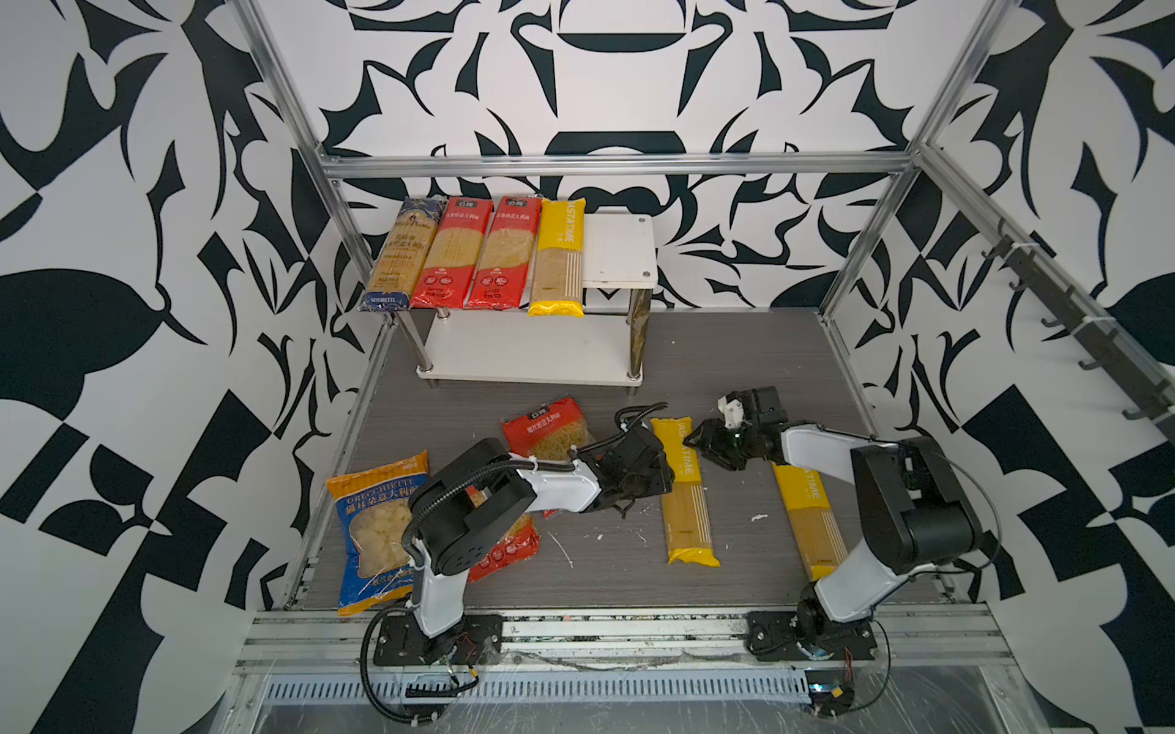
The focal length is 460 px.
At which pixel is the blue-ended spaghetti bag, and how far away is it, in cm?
(399, 260), 80.1 cm
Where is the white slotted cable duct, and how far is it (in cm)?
(757, 684), 72.0 cm
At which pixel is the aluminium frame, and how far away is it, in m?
(340, 165), 0.946 m
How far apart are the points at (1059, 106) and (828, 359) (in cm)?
62.7
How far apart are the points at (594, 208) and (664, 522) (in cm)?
69.3
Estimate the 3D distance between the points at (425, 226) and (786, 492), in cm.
85.9
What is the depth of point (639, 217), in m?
0.92
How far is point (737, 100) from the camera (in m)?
0.88
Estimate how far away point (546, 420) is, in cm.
96.6
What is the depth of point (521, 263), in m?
0.80
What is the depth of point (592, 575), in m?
0.83
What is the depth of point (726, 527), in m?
0.88
